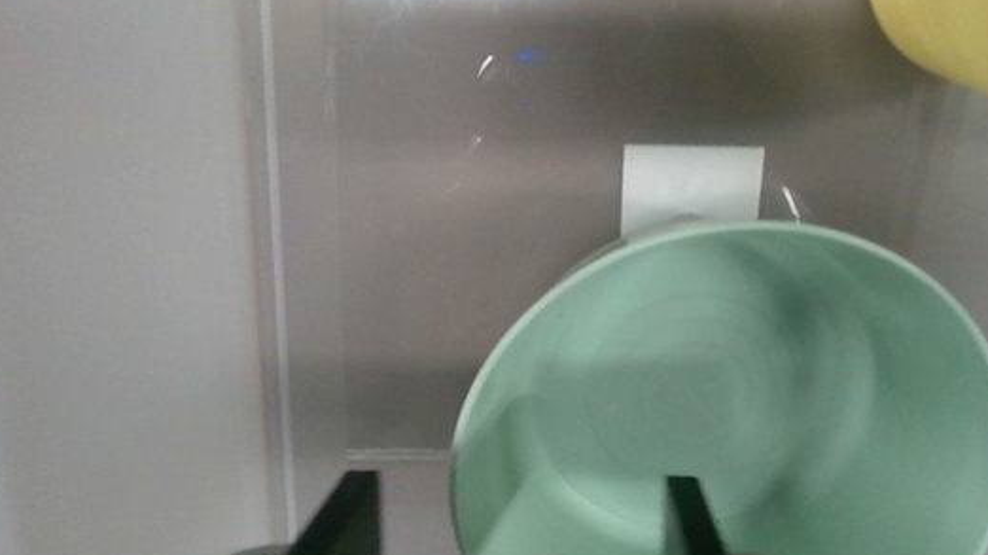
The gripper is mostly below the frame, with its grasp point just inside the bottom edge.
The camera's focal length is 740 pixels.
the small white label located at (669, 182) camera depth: 18 centimeters
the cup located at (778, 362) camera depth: 20 centimeters
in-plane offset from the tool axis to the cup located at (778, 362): 7 centimeters right / 3 centimeters up
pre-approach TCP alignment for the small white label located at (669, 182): 4 centimeters right / 8 centimeters up
